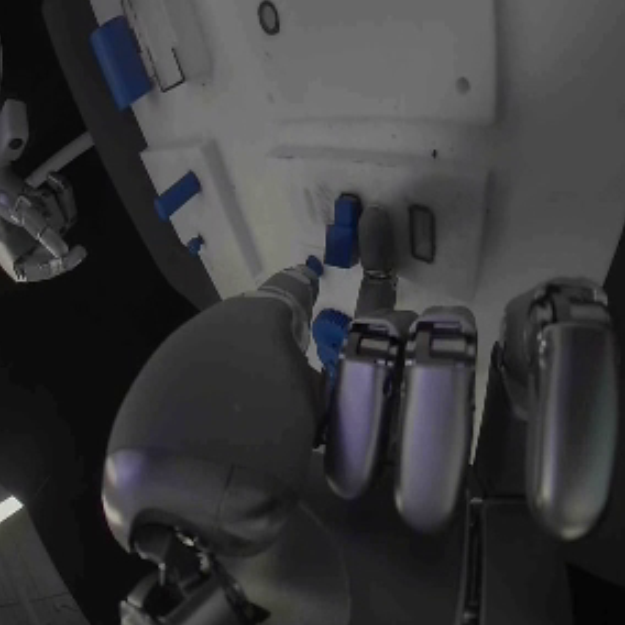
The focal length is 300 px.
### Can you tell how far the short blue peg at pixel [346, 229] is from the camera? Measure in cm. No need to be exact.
13

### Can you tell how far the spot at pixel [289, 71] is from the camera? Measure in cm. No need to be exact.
11

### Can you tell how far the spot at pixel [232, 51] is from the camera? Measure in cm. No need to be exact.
13

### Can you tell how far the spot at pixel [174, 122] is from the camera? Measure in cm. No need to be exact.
21

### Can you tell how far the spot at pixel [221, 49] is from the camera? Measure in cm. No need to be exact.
14

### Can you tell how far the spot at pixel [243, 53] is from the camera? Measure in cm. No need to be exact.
13

